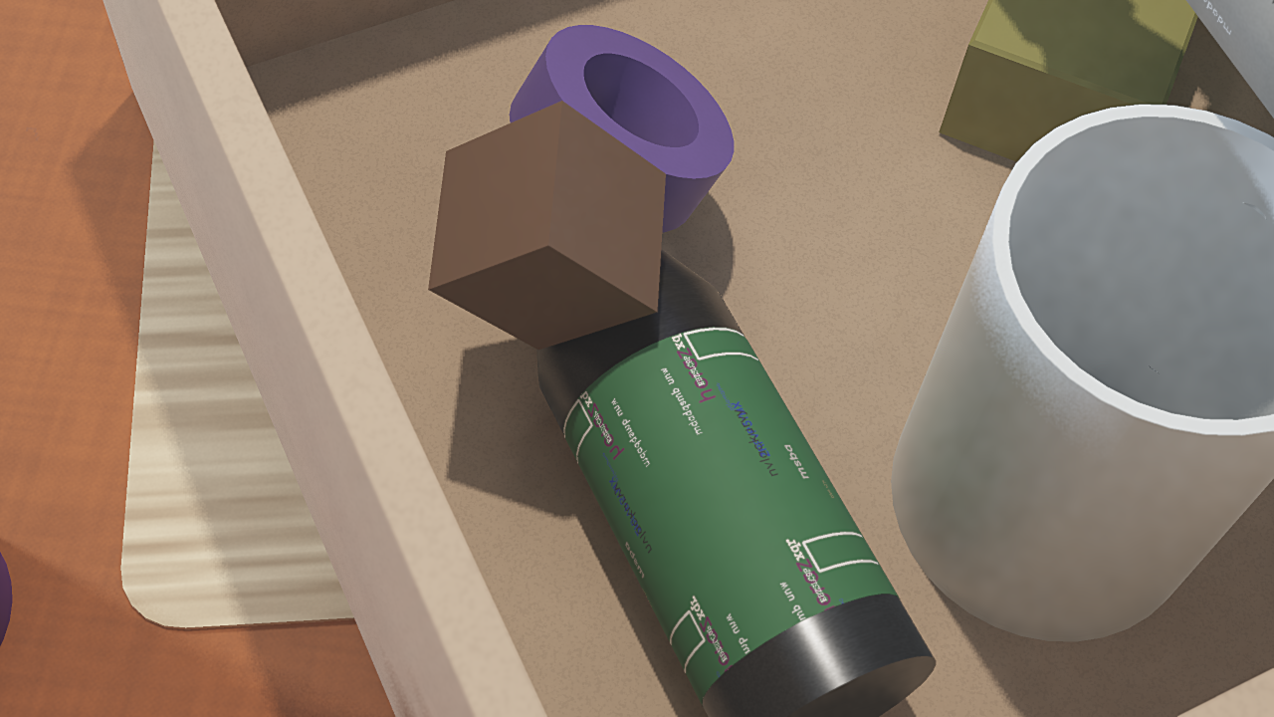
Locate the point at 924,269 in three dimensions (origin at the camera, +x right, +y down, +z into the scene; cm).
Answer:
(7.6, -2.3, 43.5)

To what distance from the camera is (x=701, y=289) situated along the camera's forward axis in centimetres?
37.8

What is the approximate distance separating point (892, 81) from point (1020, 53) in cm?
5.1

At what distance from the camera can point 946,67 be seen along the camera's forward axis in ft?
1.544

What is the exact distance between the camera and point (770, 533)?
34.2 centimetres

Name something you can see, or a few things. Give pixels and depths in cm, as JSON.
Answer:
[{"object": "cube", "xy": [549, 228], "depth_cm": 33.3}]

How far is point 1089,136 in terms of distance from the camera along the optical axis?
33.1 centimetres

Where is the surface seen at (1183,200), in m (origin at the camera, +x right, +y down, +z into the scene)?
(0.116, -0.034, 0.351)

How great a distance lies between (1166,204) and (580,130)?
12.6 centimetres

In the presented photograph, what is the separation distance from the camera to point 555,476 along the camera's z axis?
40.0 centimetres

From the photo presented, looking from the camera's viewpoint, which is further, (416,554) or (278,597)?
(278,597)

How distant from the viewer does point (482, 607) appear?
205mm

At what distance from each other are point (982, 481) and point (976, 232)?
0.379 feet

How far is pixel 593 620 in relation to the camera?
15.02 inches

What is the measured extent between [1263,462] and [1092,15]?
0.163 meters

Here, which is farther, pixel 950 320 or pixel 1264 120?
pixel 1264 120

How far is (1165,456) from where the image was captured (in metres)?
0.303

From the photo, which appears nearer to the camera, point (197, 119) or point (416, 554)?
point (416, 554)
